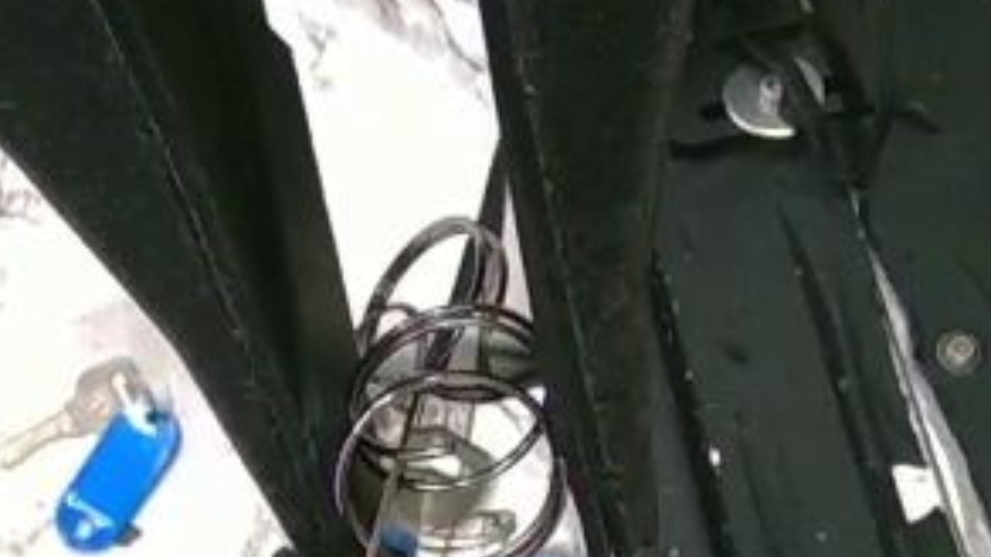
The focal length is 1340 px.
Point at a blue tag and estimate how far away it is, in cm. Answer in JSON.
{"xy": [93, 514], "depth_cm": 39.8}
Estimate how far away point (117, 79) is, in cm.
10.1
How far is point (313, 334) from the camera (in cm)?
13.4
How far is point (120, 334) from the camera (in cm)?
42.1
